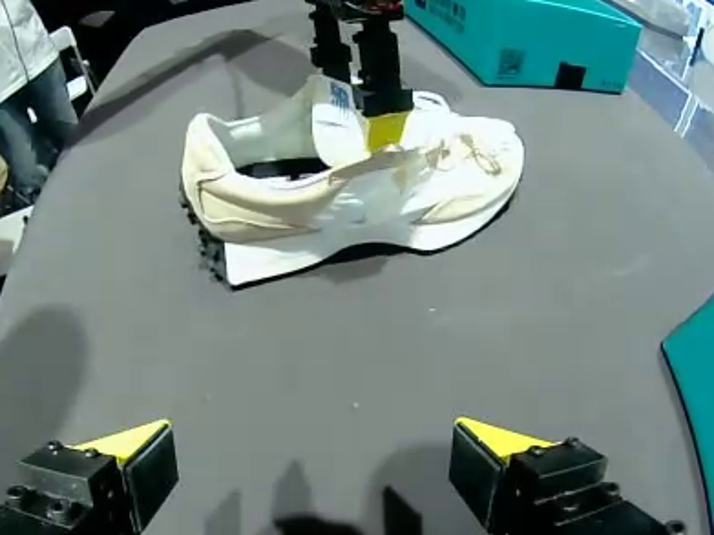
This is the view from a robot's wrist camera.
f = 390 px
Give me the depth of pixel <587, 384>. The depth is 237 millimeters.
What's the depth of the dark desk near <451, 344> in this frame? Looks like 260 millimeters.
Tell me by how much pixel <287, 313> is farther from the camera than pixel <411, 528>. 88 millimeters more distance.
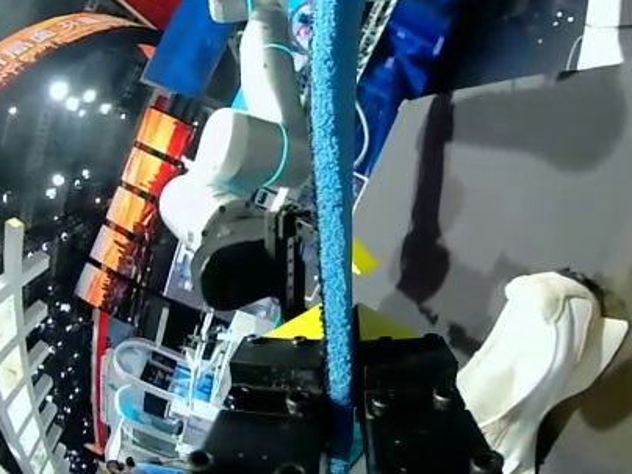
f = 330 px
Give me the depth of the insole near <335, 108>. The depth is 56 millimeters.
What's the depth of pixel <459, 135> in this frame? Looks like 558 millimeters.
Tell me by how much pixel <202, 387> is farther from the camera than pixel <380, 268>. 4311 millimeters more distance.
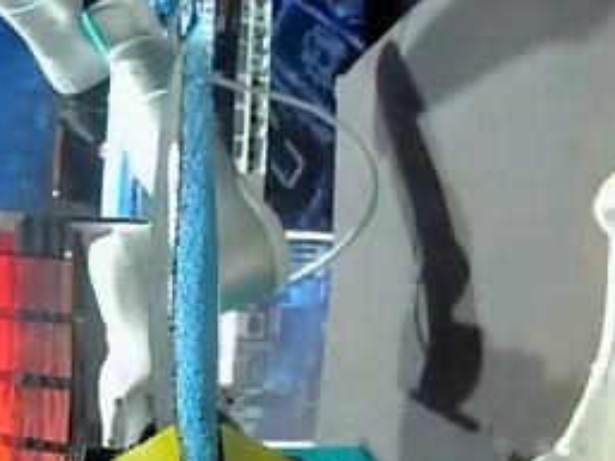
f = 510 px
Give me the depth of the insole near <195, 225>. The depth is 99 millimeters.
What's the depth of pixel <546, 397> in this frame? Looks like 344 millimeters.
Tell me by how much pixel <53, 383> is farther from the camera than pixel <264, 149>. 2644 millimeters more distance.
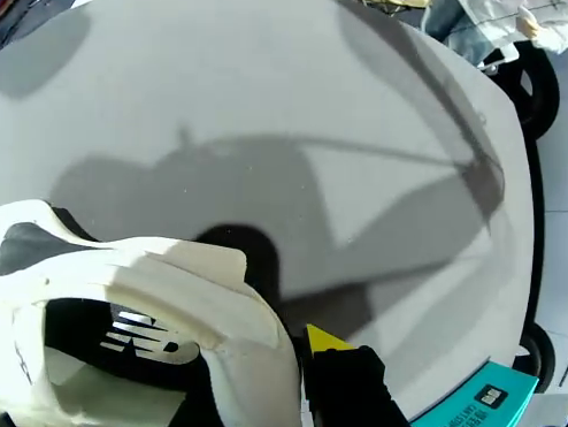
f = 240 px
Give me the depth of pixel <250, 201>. The depth is 184 millimeters.
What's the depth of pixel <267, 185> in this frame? Looks like 188 millimeters.
